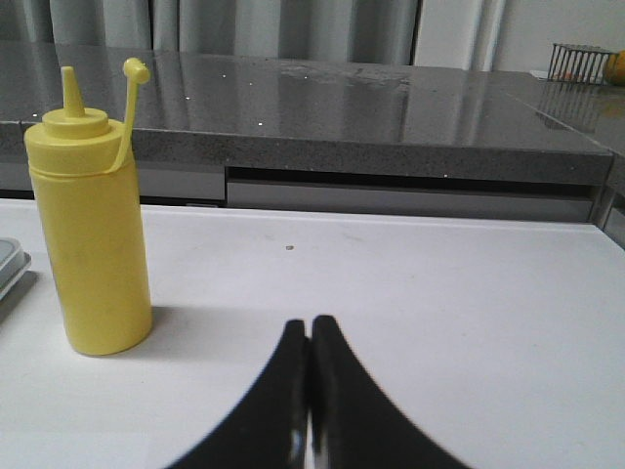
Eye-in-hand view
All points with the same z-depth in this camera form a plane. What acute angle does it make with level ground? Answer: 62 deg
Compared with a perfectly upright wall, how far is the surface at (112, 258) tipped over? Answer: 2 deg
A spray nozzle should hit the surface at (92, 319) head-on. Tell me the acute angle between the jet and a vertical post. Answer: 89 deg
